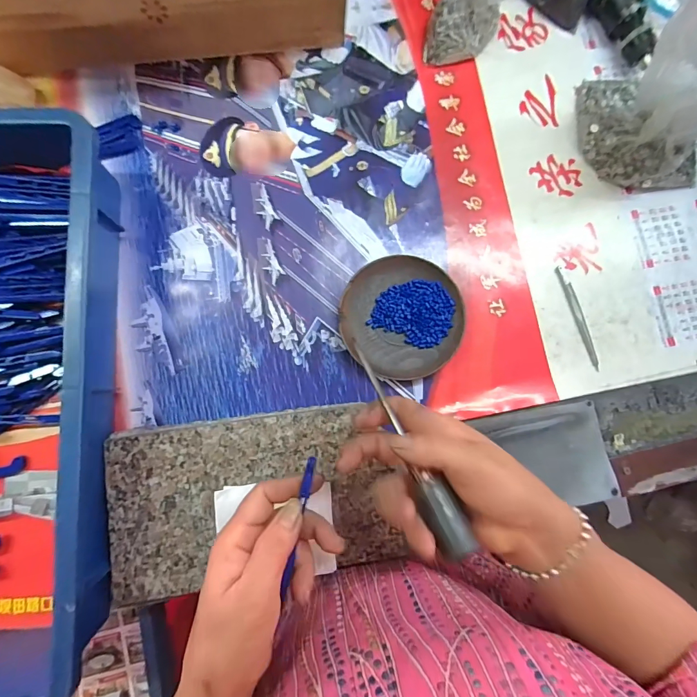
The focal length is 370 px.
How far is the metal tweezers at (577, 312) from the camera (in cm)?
36.4
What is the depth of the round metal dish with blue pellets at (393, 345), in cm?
35.1
